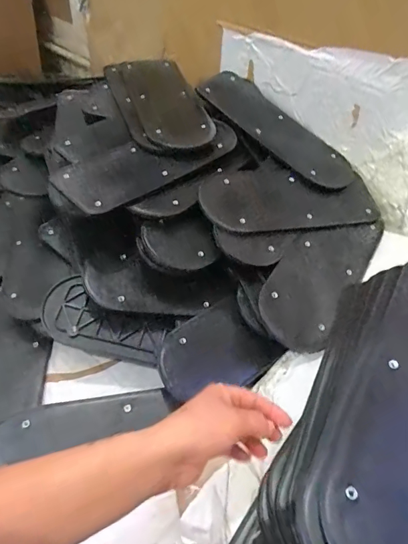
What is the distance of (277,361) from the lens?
0.734m

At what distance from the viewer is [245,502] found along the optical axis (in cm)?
56.2

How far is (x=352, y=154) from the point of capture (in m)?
0.978

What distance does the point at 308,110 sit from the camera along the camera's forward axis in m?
1.033

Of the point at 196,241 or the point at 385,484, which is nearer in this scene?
the point at 385,484

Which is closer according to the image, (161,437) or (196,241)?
(161,437)

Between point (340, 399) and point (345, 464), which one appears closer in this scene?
point (345, 464)

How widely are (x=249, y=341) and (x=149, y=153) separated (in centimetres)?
42.7

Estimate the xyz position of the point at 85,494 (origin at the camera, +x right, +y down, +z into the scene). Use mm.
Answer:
(-90, 169, 321)

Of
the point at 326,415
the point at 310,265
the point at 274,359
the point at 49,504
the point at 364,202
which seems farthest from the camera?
the point at 364,202

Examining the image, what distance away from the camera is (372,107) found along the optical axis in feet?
2.971

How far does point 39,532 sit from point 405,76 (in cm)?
94.3

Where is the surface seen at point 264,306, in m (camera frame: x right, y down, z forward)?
(0.108, 0.061, 0.755)

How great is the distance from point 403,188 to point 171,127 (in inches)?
20.82

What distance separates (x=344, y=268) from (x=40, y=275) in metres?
0.610

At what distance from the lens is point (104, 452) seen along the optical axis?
332 mm

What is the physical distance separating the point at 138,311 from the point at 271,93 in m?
0.681

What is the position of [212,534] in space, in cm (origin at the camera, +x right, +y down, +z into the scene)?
(1.1, 33.2, 53.3)

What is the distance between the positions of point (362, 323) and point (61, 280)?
21.43 inches

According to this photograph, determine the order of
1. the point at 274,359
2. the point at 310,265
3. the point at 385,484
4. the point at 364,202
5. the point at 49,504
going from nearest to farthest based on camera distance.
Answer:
1. the point at 49,504
2. the point at 385,484
3. the point at 274,359
4. the point at 310,265
5. the point at 364,202

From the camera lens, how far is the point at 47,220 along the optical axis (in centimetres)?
92.8

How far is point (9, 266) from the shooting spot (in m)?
0.915

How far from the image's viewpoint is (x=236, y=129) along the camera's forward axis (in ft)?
3.191
